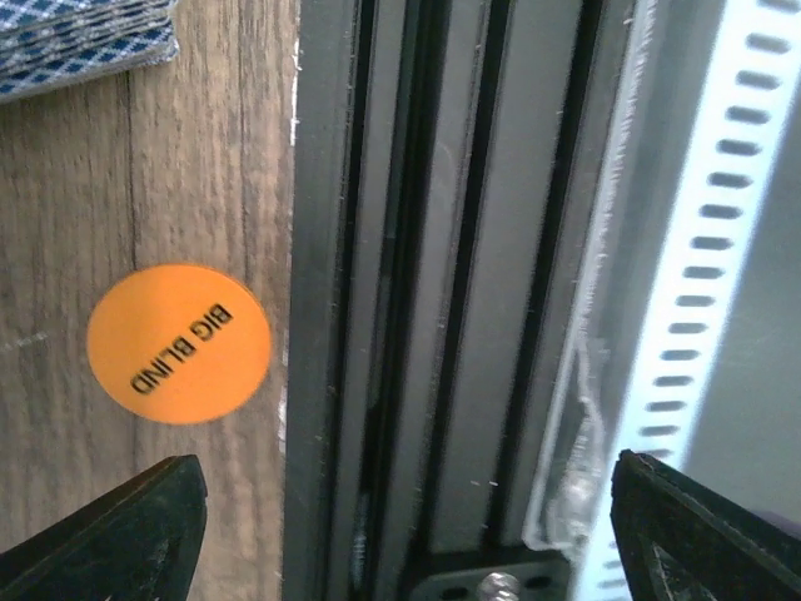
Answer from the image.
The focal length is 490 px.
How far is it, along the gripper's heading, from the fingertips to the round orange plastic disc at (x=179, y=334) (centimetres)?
About 5.0 cm, forward only.
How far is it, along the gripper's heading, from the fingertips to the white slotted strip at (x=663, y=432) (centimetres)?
About 8.6 cm, forward only.
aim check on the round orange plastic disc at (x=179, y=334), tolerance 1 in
no
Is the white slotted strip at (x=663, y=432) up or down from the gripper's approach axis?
To aim directly at the white slotted strip at (x=663, y=432), the end effector must shift, in its own frame, down.
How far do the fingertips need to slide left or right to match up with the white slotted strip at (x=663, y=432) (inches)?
4.1 in right to line up with the white slotted strip at (x=663, y=432).
